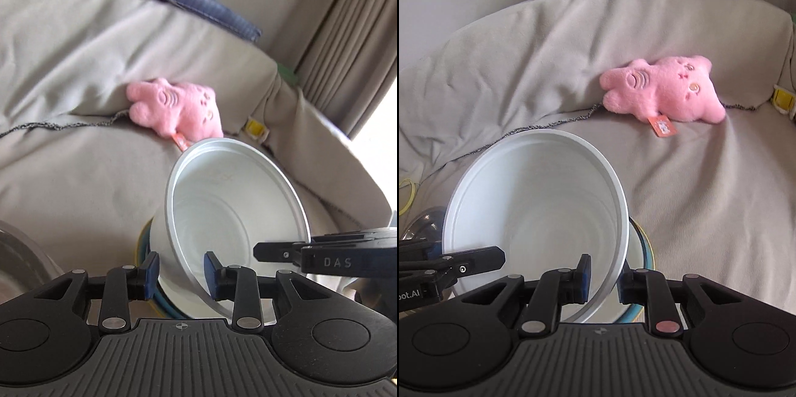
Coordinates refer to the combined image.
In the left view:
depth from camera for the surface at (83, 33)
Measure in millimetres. 275 millimetres.
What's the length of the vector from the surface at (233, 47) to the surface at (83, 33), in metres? 0.397 metres.
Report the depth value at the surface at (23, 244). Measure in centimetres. 14.4 centimetres.
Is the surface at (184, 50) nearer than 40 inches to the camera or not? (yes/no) Yes.
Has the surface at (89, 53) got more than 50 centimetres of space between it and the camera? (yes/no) No.
